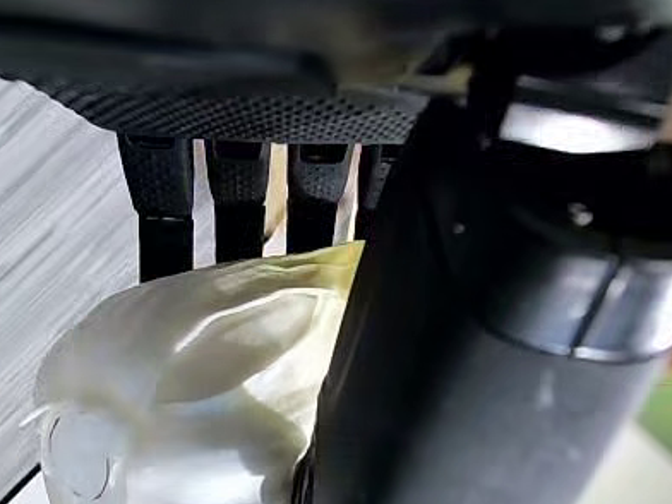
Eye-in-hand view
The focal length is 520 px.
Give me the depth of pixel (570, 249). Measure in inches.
about 1.7 in
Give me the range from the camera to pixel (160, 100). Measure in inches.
about 2.8 in
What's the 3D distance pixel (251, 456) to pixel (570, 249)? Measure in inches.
about 2.9 in
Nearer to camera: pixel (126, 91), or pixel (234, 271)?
pixel (126, 91)
